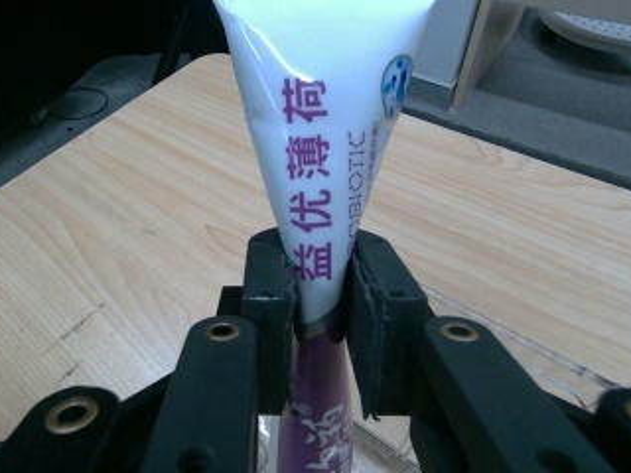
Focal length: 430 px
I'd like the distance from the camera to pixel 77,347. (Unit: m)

0.22

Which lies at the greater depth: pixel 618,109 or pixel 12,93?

pixel 618,109

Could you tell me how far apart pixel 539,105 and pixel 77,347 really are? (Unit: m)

1.46

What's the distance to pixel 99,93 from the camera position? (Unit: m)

1.43

